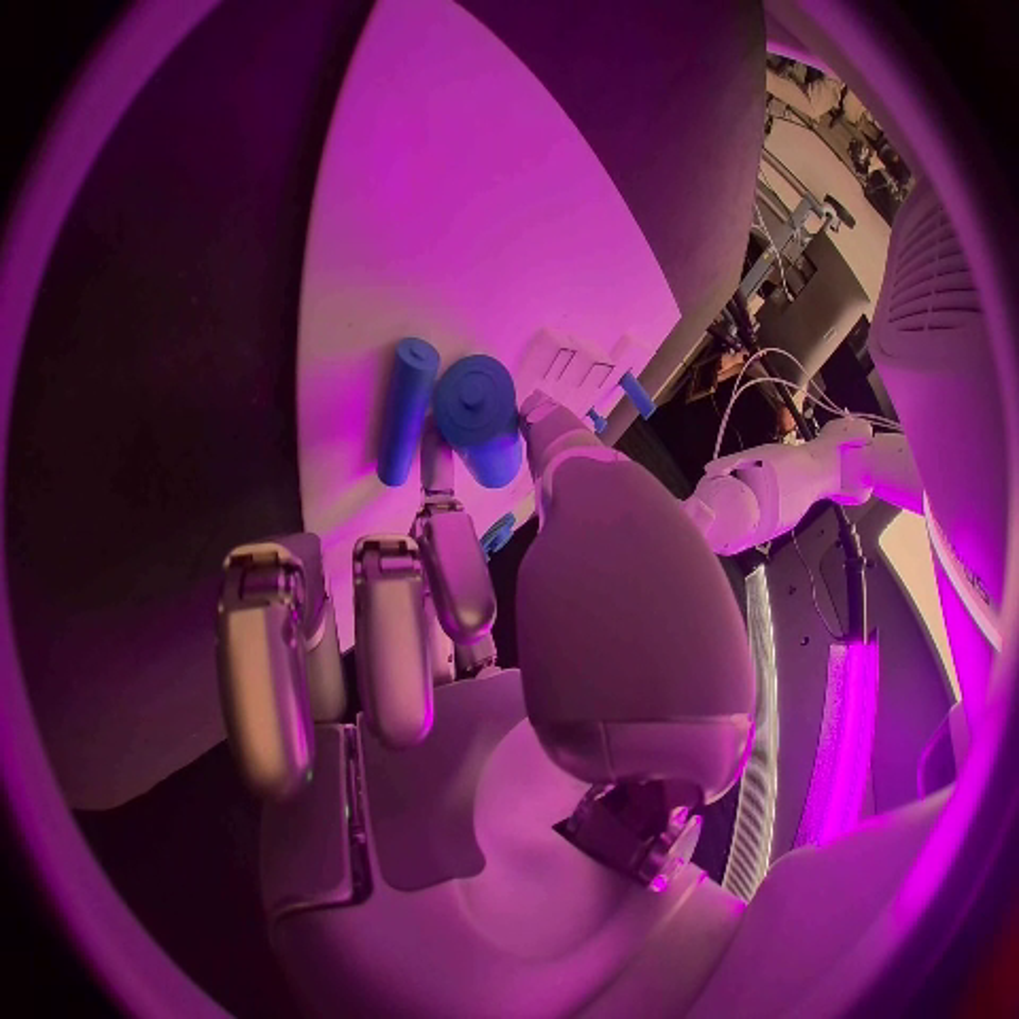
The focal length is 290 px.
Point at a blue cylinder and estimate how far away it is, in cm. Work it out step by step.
Position in the image: (408, 410)
Edges: (391, 487), (420, 341)
Apparent span = sqrt((420 - 391)^2 + (487 - 341)^2) = 149 px
Physical span: about 5.0 cm
Distance = focal length * physical span / apparent span = 290 * 5.0 / 149 = 9.7 cm
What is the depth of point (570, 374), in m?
0.155
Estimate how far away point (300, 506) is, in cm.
10.3
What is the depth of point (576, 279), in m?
0.118
